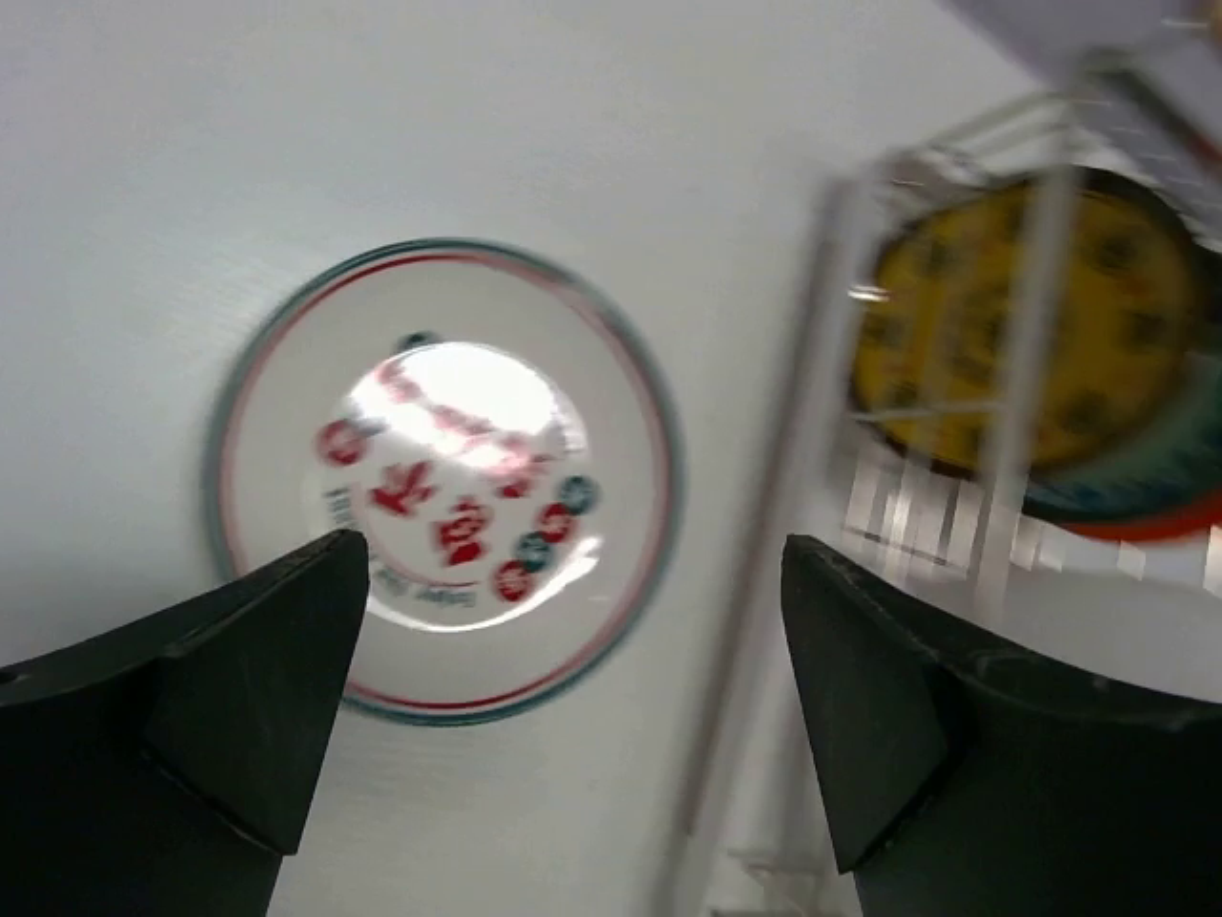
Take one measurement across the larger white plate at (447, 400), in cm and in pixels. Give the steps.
Real size ≈ 20.9 cm
Opposite edges: (285, 304), (617, 642)
Size in pixels = √((617 − 285)² + (642 − 304)²) = 474 px
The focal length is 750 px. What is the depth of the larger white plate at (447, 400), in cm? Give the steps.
Distance from the camera = focal length × real size / size in pixels = 750 × 20.9 / 474 = 33.1 cm
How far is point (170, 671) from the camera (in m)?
0.083
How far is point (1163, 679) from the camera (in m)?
0.327
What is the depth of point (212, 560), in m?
0.285
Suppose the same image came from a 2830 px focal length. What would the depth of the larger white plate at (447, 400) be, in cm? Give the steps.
Distance from the camera = focal length × real size / size in pixels = 2830 × 20.9 / 474 = 124.8 cm
